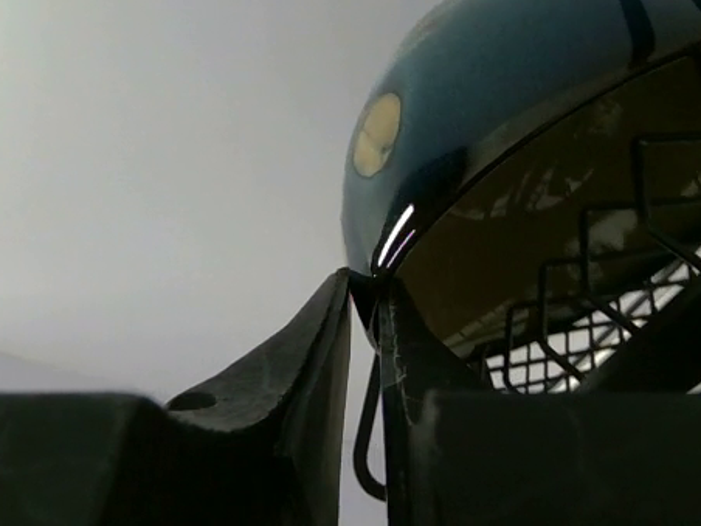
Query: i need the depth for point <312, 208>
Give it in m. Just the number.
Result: 0.429
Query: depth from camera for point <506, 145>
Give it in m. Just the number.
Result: 0.107
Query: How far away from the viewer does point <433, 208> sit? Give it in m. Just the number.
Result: 0.113
